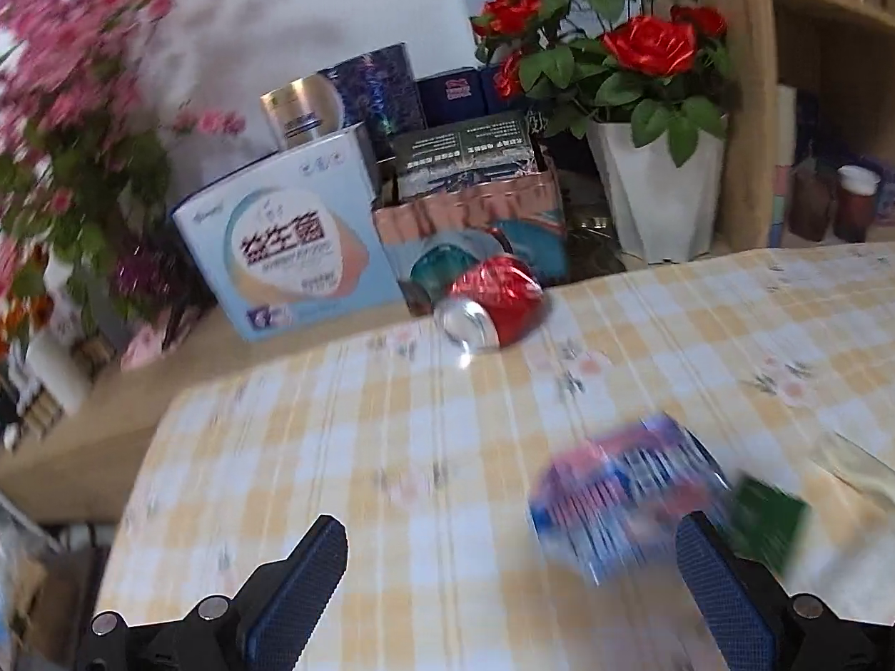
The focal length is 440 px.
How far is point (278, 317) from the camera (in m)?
0.550
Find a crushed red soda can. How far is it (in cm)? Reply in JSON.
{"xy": [493, 304], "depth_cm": 37.5}
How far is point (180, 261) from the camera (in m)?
0.623
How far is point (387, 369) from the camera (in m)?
0.409
